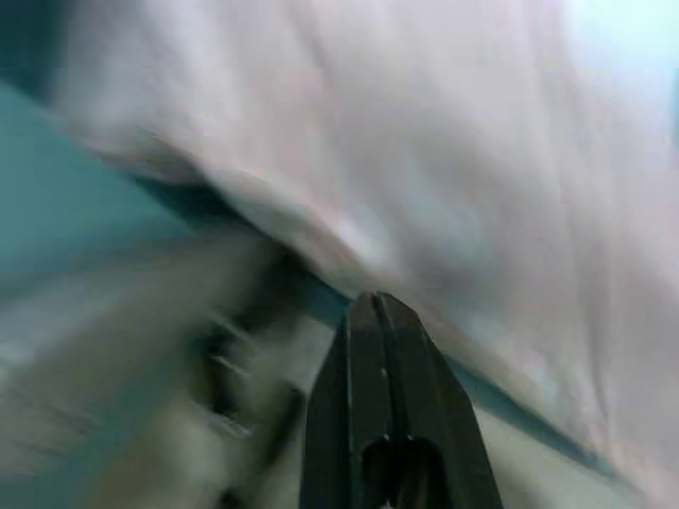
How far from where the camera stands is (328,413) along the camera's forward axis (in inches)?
2.84

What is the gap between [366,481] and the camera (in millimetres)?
65

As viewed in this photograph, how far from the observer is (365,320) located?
0.089 metres

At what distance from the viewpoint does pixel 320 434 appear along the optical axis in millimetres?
70

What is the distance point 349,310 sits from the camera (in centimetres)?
9.5

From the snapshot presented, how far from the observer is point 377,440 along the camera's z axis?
66 mm

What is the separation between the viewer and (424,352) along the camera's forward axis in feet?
0.267

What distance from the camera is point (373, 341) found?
8.2 cm

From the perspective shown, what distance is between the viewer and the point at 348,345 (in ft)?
0.269
